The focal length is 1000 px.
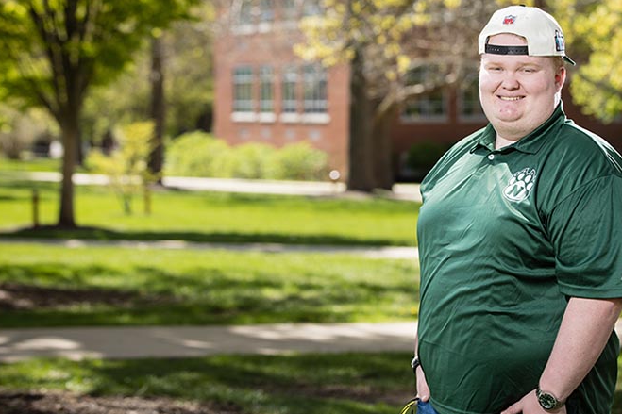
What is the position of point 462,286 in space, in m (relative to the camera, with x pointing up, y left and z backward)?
(-0.20, -0.39, -2.53)

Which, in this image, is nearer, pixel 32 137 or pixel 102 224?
pixel 102 224

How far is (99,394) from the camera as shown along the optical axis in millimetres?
6409

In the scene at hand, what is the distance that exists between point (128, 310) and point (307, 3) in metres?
25.0

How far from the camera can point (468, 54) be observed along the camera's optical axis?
27467 millimetres

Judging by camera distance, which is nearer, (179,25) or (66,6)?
(66,6)

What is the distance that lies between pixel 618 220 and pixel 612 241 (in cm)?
5

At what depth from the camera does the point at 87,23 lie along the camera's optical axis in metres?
19.2

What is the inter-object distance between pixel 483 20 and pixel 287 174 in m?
16.4

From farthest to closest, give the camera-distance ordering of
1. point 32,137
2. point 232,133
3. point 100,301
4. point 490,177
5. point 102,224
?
point 32,137 > point 232,133 > point 102,224 > point 100,301 > point 490,177

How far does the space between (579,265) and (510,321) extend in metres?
0.24

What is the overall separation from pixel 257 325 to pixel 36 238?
37.3 feet

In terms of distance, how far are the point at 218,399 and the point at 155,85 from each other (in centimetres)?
3139

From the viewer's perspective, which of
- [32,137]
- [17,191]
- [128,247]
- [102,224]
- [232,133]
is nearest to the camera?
[128,247]

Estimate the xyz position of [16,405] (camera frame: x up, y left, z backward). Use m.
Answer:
(-1.15, 1.71, -5.85)

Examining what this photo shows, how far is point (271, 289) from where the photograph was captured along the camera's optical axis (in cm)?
1254

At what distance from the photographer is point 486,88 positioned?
260cm

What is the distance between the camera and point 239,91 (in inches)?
2016

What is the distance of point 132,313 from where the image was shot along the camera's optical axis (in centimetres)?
1040

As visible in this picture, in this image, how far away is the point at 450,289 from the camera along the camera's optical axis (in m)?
2.57

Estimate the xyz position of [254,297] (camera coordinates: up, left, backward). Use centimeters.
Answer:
(-107, 67, -1183)

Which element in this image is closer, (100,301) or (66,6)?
(100,301)

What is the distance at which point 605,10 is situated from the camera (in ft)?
47.5
